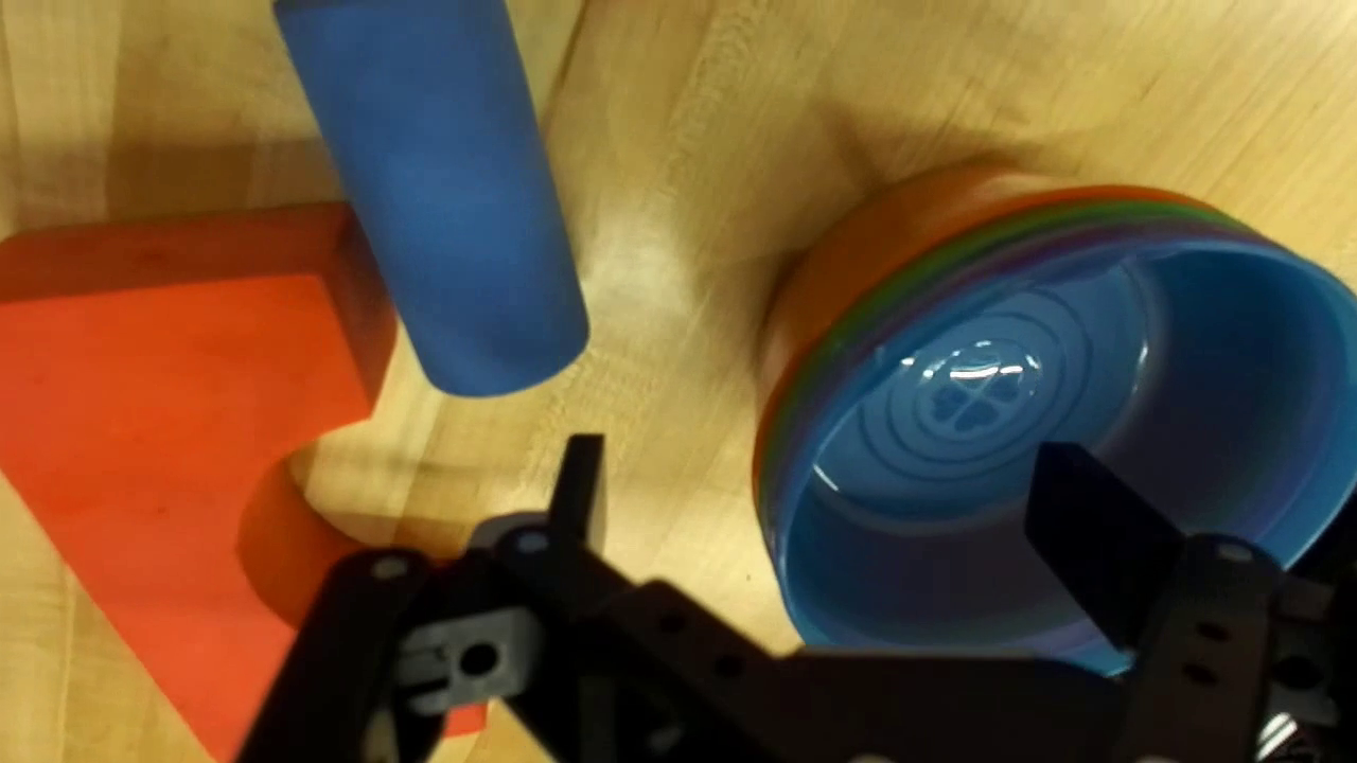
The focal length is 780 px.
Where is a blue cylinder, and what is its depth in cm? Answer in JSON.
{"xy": [407, 65], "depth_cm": 12.6}
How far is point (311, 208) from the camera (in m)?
0.17
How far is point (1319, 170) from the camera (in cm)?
19.7
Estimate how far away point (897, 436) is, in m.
0.20
